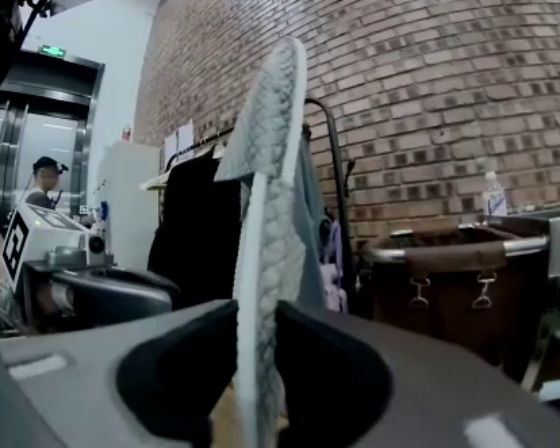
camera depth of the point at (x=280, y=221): 10 cm
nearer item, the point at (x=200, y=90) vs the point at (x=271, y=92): the point at (x=271, y=92)
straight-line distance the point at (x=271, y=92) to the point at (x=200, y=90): 159 cm
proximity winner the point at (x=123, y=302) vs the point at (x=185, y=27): the point at (x=123, y=302)
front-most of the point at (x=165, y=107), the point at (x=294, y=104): the point at (x=294, y=104)
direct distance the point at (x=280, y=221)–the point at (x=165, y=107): 216 cm
